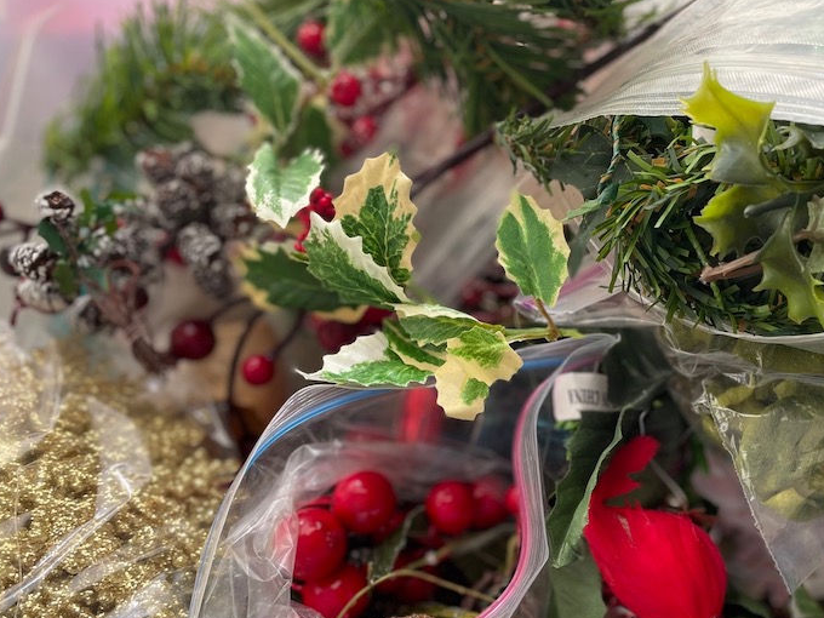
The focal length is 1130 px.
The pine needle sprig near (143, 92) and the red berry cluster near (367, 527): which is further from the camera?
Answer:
The pine needle sprig.
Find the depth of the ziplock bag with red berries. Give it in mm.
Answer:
349 mm.
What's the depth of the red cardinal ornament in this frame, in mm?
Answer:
316 mm.
